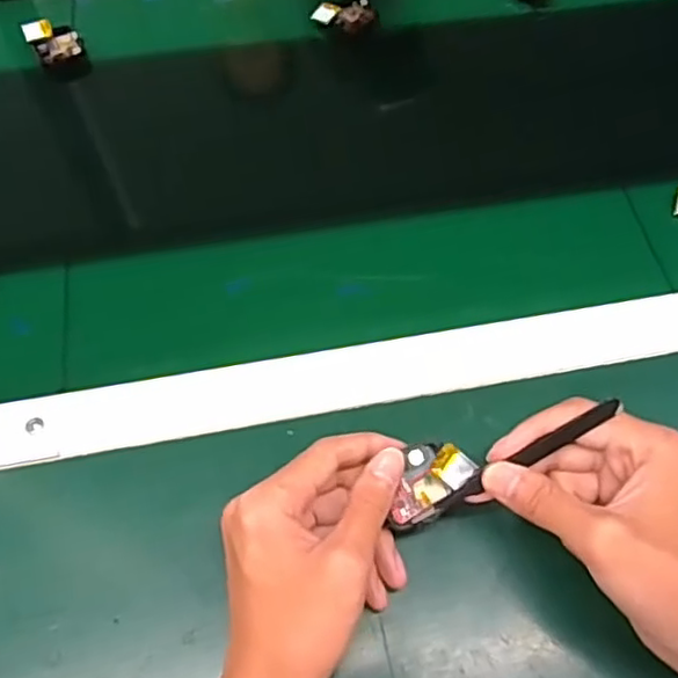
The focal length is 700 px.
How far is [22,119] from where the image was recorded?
777 mm

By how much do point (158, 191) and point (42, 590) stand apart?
643 millimetres

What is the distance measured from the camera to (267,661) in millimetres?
319

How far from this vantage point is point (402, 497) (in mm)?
368

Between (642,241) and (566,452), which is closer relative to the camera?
(566,452)

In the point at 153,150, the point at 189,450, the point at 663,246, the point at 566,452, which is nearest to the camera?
the point at 566,452

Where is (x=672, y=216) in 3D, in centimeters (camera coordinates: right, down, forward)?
(24.6, -9.2, 50.2)

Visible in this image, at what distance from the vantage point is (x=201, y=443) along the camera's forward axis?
422mm

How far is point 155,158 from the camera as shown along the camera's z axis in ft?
2.989

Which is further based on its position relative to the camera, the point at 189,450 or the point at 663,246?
the point at 663,246

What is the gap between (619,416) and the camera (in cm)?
34.6

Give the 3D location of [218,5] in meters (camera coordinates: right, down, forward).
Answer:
(-0.107, -0.300, 0.608)

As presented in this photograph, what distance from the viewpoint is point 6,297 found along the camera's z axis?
1.574 ft

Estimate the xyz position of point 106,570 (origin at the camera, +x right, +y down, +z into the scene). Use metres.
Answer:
(-0.123, 0.121, 0.392)

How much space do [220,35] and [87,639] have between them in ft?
1.626

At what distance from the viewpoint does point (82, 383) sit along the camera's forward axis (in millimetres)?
449

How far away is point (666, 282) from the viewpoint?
0.478 metres

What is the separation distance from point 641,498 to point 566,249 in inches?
8.15

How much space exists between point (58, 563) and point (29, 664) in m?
0.048

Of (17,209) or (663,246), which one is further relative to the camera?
(17,209)

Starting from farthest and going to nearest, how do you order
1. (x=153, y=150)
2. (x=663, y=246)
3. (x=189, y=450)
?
(x=153, y=150), (x=663, y=246), (x=189, y=450)

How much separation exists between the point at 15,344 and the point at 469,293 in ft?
0.966
